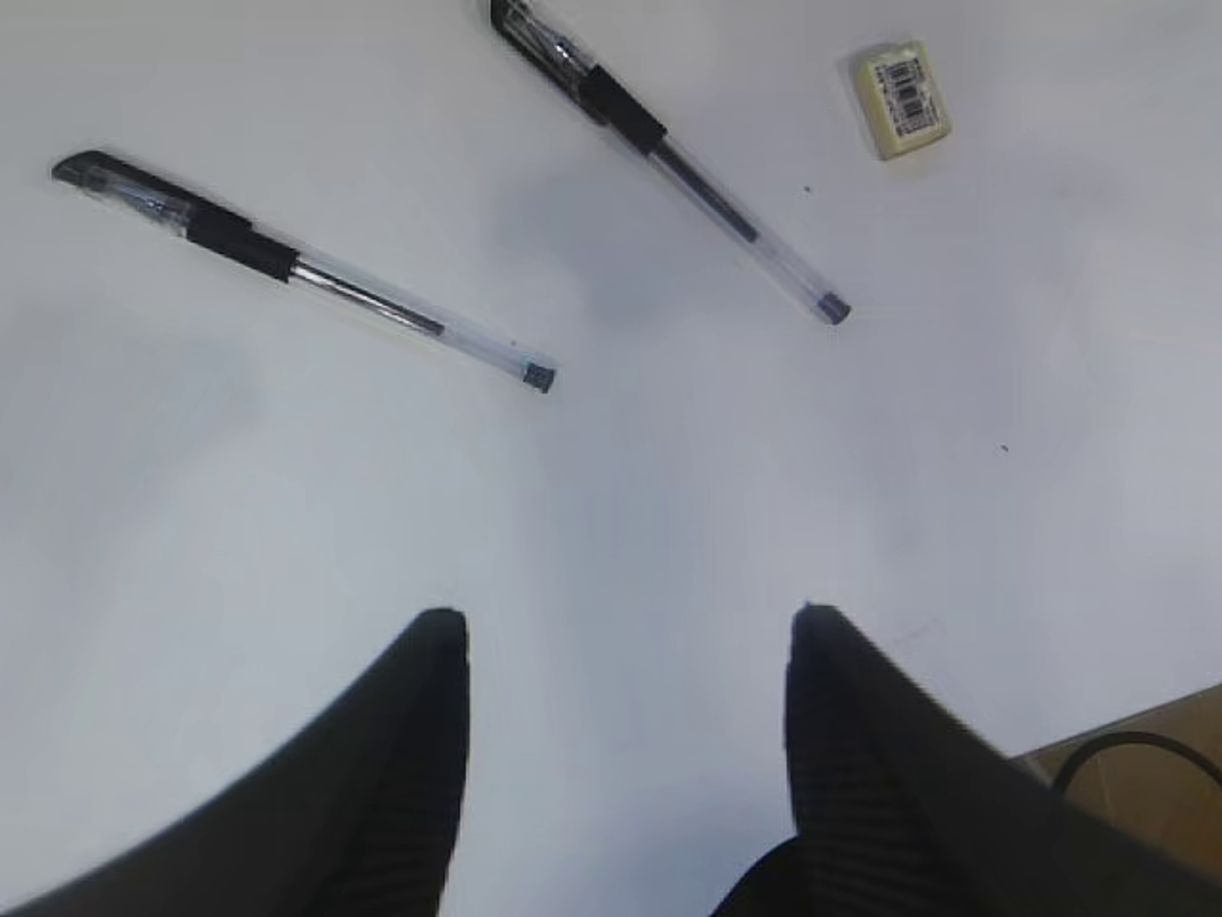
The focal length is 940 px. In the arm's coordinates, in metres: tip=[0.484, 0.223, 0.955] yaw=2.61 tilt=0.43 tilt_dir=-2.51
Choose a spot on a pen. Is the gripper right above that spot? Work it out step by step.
Pen: at (104, 176)
Spot straight below the gripper: (520, 542)
Error right in the picture ≈ -0.118 m
Error up in the picture ≈ 0.104 m
Picture right, in the arm's axes = (cos(yaw), sin(yaw)) = (cos(2.61), sin(2.61)) = (-0.862, 0.507)
Picture up, in the arm's axes = (-sin(yaw), cos(yaw)) = (-0.507, -0.862)
Move = error right × picture right + error up × picture up = -0.118 × (-0.862, 0.507) + 0.104 × (-0.507, -0.862) = (0.049, -0.149) m
Target = tip + move = (0.484, 0.223) + (0.049, -0.149) = (0.533, 0.074) m
Length of the move = √(0.049² + (-0.149)²) = 0.157 m
Lined up (within 0.02 m)? 0.157 ≥ 0.02, so no
